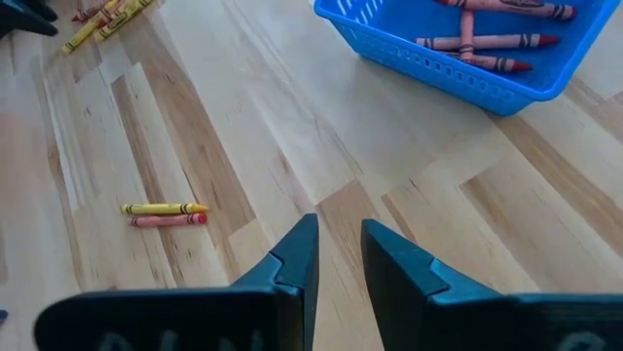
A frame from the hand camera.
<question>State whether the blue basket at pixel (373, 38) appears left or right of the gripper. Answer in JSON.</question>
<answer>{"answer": "right"}</answer>
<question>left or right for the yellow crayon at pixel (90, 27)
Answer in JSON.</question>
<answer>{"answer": "left"}</answer>
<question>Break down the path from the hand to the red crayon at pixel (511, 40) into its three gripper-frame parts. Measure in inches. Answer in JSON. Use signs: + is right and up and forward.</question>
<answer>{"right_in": 4.7, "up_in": 2.6, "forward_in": 5.2}</answer>
